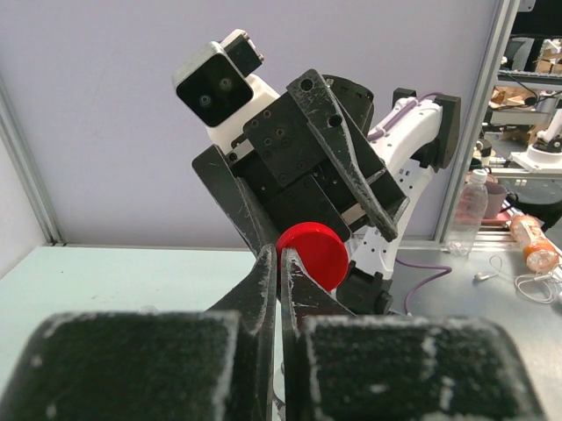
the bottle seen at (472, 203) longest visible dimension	8.6 inches
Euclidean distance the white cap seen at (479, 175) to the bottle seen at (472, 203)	2.7 inches
